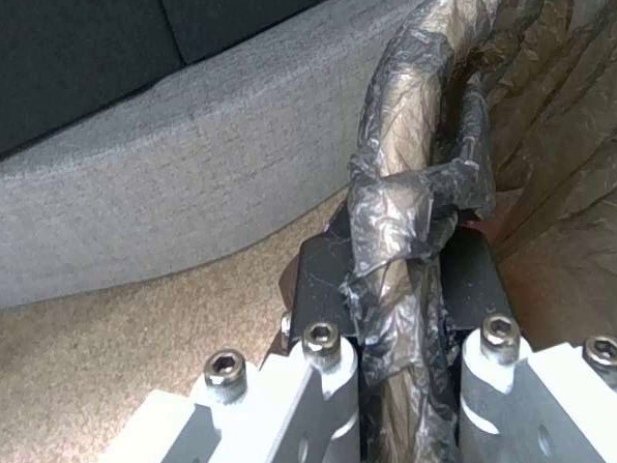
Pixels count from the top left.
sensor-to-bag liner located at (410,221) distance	107 mm.
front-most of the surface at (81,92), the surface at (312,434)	The surface at (312,434).
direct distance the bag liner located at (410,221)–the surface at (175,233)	403 mm.
